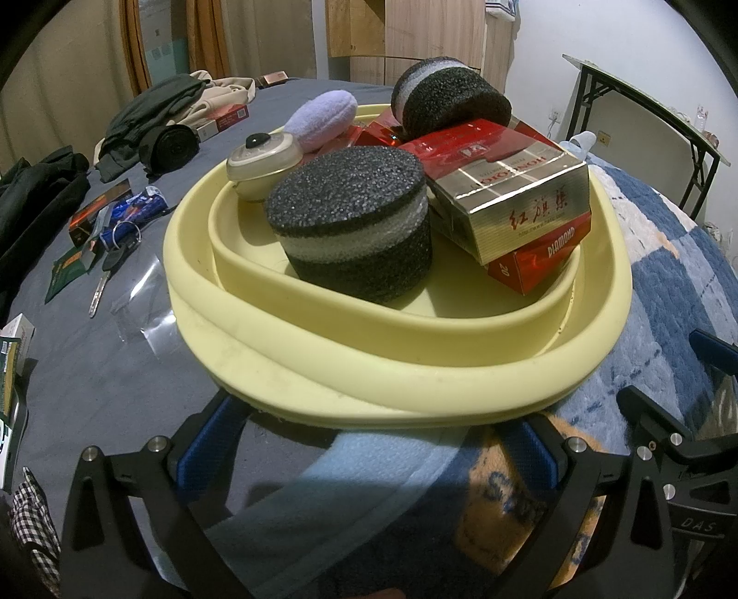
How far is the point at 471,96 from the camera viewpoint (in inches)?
4.34

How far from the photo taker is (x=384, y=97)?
1.081ft

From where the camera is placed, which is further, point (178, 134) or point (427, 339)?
point (178, 134)

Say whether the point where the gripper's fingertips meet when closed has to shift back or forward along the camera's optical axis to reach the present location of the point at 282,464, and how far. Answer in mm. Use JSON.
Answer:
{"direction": "back", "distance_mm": 45}

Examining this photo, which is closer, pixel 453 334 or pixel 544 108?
pixel 453 334

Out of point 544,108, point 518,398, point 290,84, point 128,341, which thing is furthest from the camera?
point 544,108

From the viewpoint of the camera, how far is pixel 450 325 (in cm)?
7.5

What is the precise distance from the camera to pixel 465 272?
11.3cm

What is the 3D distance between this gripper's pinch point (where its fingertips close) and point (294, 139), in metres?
0.131

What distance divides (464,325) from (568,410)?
7.1cm

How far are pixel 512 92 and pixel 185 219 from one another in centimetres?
211.1

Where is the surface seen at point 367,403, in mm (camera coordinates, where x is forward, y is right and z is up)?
(63, 0, -23)

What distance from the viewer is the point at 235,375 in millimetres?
69

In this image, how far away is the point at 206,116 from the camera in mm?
278

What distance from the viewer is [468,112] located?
0.394 feet

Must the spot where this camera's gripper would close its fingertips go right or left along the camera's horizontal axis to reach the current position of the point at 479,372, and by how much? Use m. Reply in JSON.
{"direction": "right", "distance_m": 0.027}

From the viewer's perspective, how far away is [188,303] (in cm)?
8.2

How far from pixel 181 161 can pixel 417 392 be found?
1.079ft

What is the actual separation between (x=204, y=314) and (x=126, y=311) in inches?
3.96

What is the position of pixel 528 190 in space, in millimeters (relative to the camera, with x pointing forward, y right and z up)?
(72, 50, 35)

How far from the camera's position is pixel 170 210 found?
7.14 inches

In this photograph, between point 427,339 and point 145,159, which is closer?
point 427,339

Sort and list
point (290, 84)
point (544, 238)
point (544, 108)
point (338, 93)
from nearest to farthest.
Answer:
point (544, 238)
point (338, 93)
point (290, 84)
point (544, 108)

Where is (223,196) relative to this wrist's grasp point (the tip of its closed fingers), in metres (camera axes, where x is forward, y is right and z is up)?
(0.008, -0.081, 0.097)

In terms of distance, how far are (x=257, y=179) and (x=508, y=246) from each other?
0.125 metres

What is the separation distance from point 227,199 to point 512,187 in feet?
0.470

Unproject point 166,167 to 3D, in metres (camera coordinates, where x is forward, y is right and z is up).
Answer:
(0.226, -0.220, 0.151)
